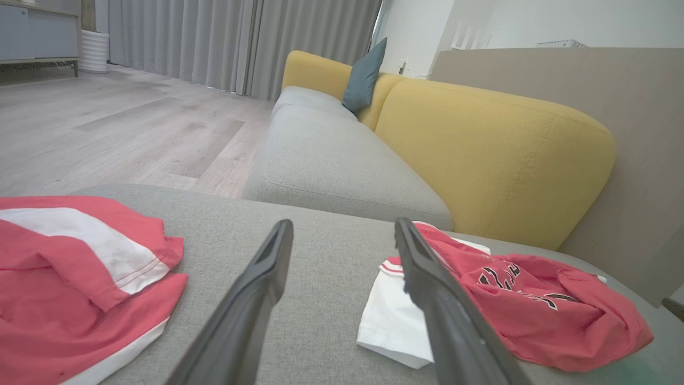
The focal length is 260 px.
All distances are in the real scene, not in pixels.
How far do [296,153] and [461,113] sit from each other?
55.7 cm

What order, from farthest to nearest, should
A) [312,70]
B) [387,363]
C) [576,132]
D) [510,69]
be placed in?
[312,70] → [510,69] → [576,132] → [387,363]

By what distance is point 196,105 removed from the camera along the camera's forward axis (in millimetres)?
2285

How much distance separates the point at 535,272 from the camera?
1.264 ft

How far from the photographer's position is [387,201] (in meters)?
0.66

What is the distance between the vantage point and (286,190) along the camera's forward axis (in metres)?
0.59

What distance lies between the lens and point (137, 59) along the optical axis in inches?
117.11

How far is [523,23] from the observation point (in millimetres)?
1348

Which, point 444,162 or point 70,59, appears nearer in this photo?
point 444,162

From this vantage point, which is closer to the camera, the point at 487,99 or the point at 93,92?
the point at 487,99

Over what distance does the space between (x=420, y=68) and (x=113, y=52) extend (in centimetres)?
349.2

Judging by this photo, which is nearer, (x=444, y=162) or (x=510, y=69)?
(x=444, y=162)

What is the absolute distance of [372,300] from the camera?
10.35 inches

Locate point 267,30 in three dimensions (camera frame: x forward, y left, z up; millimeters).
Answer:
(3072, 886, 2078)

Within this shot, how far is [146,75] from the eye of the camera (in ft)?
9.34

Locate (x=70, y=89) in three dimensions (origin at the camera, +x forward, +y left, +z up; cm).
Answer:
(176.3, 195.3, 82.5)

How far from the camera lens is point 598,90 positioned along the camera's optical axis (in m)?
0.74

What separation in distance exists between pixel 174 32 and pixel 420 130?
3.36m

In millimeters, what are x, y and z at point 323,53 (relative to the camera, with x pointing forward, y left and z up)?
(3279, 234, 1915)

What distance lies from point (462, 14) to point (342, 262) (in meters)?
1.93

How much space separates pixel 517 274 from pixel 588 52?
35.09 inches

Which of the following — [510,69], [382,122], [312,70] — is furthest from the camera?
[312,70]

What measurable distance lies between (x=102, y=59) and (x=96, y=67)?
9.7cm
